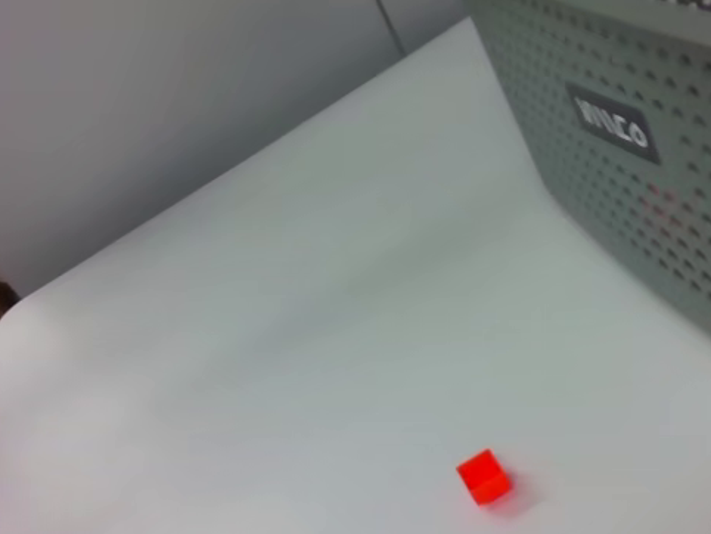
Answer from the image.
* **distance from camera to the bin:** 27.0 cm.
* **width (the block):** 1.6 cm.
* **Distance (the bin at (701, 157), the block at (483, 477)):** 14.4 cm.
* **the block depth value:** 34.2 cm.
